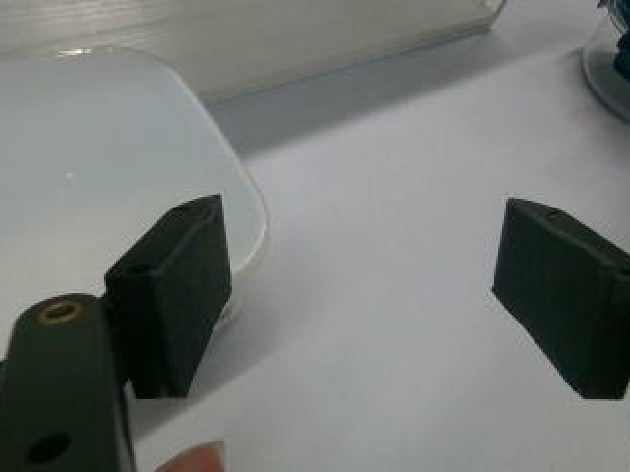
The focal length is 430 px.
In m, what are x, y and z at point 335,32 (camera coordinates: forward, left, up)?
(0.314, -0.016, 0.150)

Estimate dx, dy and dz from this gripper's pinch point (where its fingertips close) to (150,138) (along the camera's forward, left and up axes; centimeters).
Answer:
(6.0, 7.3, 3.3)

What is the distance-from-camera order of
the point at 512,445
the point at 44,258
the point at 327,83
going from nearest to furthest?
the point at 44,258, the point at 512,445, the point at 327,83

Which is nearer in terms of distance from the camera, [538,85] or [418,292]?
[418,292]

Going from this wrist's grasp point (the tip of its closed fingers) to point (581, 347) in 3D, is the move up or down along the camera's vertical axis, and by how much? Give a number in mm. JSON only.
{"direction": "down", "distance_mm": 25}

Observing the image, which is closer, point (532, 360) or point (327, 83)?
point (532, 360)

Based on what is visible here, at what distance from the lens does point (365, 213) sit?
9.88 inches

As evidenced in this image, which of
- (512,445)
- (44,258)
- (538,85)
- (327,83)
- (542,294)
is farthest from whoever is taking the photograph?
(538,85)

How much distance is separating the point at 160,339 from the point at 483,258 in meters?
0.22

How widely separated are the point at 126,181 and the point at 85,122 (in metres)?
0.03

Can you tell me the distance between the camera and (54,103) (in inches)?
6.51

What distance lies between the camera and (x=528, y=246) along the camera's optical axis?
3.64 inches

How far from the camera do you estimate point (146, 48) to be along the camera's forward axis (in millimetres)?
262

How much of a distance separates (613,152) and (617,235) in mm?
91

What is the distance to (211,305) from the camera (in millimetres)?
97

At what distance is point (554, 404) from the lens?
0.21m

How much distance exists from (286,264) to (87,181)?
0.10 metres

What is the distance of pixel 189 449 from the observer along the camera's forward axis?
16.9 centimetres

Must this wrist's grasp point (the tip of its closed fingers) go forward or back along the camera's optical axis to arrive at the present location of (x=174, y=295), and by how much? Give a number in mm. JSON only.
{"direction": "back", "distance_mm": 29}

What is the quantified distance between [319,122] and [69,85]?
149 mm

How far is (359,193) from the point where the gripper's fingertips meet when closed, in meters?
0.15

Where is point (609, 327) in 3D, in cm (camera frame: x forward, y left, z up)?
(7.3, -5.2, -1.6)

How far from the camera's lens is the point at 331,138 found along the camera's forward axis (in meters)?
0.28

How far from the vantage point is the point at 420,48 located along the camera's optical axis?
0.35 meters

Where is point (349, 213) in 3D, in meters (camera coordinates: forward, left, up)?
(0.248, -0.020, 0.013)

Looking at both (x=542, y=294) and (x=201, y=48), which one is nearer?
(x=542, y=294)
